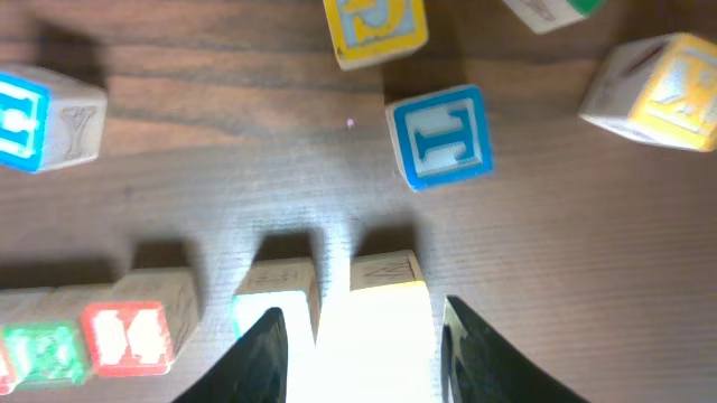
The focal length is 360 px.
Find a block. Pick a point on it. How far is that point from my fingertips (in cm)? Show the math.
Where the fingertips would meet: pixel (354, 333), depth ~ 9.5 cm
Block: pixel (437, 121), depth ~ 12.1 cm
Ahead = object depth - fingertip depth = 12.1 - 9.5 = 2.6 cm
Right of the fingertips ~ 2.8 cm
Down from the fingertips ~ -6.1 cm
Total distance = sqrt(ahead**2 + right**2 + down**2) = sqrt(2.6**2 + 2.8**2 + (-6.1)**2) = 7.2 cm
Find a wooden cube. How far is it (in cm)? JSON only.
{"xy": [53, 106], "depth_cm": 12.2}
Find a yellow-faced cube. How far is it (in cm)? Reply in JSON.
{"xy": [379, 28], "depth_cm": 11.4}
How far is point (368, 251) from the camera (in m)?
0.166
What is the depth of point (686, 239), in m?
0.164
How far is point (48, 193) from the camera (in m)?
0.159
